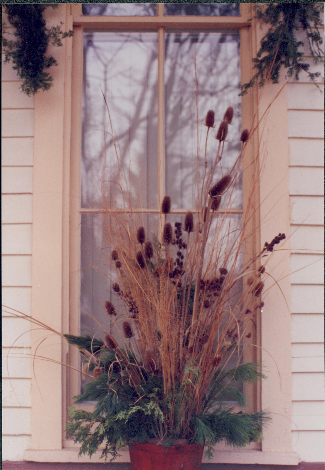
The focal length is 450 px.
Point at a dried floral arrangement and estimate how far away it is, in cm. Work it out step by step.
Location: (177, 324)
Endpoints: (112, 459), (230, 107)
Apparent size = sqrt((230 - 112)^2 + (459 - 107)^2) = 371 px
Actual size ≈ 120.8 cm
Depth = focal length * actual size / apparent size = 450 * 120.8 / 371 = 146.5 cm
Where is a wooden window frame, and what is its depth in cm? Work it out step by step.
Location: (70, 227)
Endpoints: (87, 457), (130, 17)
Apparent size = sqrt((130 - 87)^2 + (457 - 17)^2) = 442 px
Actual size ≈ 169.2 cm
Depth = focal length * actual size / apparent size = 450 * 169.2 / 442 = 172.3 cm
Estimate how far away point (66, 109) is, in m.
1.758
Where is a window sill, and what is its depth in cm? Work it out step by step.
Location: (125, 457)
Endpoints: (23, 457), (298, 458)
Apparent size = sqrt((298 - 23)^2 + (458 - 457)^2) = 275 px
Actual size ≈ 99.9 cm
Depth = focal length * actual size / apparent size = 450 * 99.9 / 275 = 163.5 cm
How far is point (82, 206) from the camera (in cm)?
179.7
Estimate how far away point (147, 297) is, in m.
1.469
